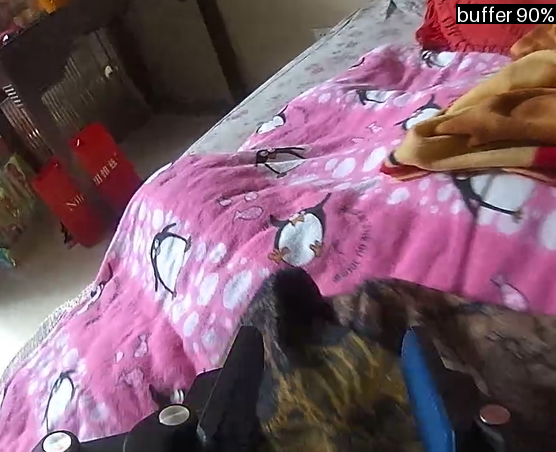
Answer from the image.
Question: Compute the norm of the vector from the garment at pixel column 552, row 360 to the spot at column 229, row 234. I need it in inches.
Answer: 8

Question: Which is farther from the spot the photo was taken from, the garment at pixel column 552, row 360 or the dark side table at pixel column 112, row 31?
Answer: dark side table

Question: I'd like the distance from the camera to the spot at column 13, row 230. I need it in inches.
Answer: 63

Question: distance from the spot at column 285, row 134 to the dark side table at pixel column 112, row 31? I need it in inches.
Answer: 79

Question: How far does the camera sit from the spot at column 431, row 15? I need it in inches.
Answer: 22

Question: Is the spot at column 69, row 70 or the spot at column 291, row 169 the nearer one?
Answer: spot at column 291, row 169

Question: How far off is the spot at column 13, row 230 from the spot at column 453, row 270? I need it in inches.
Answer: 76

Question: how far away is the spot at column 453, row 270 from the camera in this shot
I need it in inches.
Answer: 7

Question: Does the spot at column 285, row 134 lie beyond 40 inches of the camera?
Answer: no

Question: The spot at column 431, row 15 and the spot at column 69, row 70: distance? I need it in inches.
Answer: 74

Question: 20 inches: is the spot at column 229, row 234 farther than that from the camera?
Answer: no

